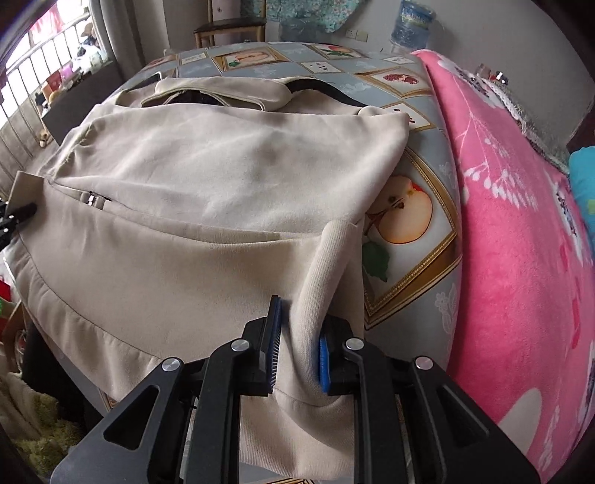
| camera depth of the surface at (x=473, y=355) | 13.2 cm. |
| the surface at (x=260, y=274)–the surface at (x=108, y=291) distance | 11.3 cm. |
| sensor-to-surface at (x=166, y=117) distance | 20.9 cm. |
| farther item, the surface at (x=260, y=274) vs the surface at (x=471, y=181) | The surface at (x=471, y=181). |
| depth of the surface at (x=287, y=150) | 18.6 cm. |
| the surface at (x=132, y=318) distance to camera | 11.5 cm. |
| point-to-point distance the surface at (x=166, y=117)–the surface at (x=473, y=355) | 39.9 cm. |
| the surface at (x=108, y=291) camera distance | 11.8 cm. |
